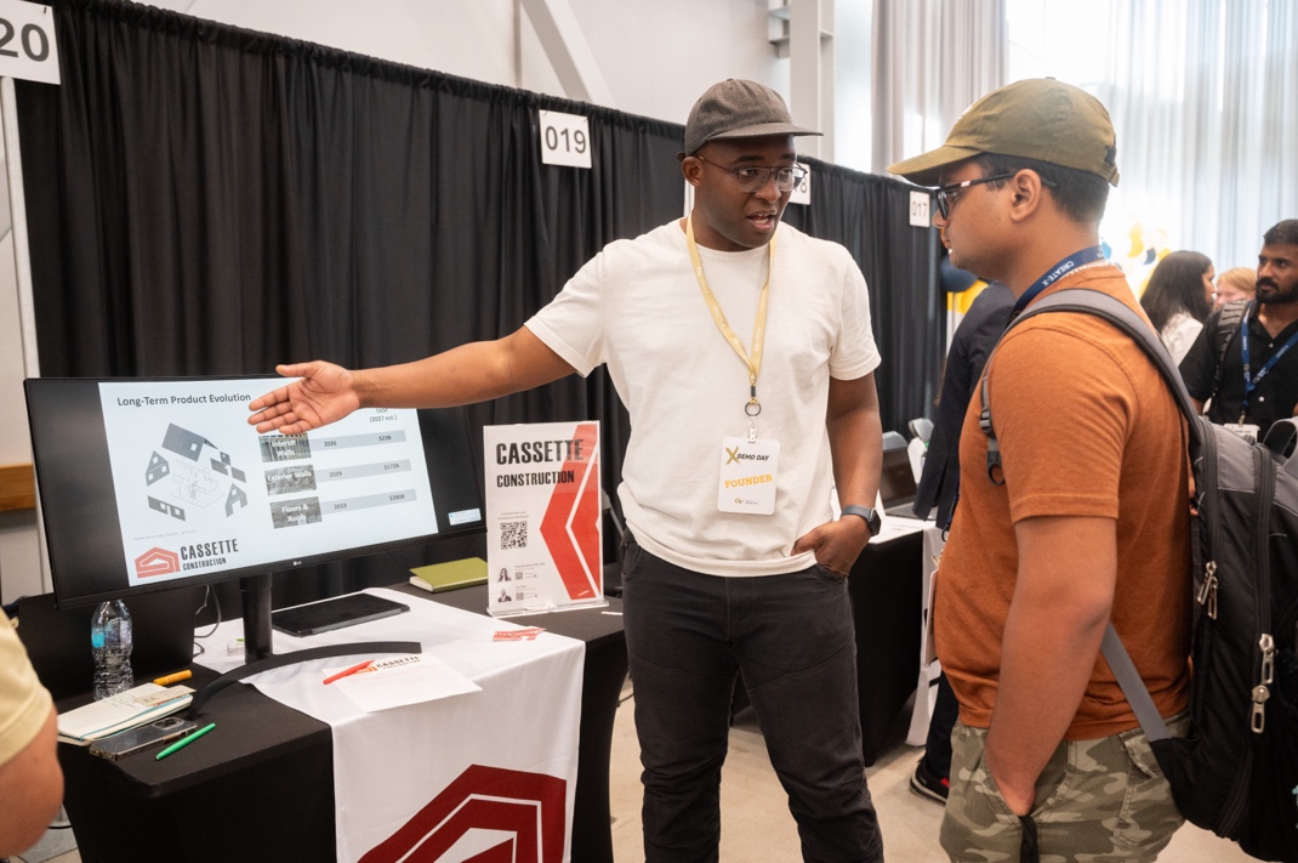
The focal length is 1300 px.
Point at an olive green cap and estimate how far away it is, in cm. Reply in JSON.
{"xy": [1025, 132], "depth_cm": 157.8}
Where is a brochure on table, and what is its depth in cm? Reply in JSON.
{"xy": [542, 517], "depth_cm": 244.3}
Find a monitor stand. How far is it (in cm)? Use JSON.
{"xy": [278, 660], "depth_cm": 210.1}
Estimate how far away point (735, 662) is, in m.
2.046
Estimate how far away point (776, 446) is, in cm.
199.9
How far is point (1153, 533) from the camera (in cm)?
152.4
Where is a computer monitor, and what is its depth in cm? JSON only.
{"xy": [231, 487], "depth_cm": 205.9}
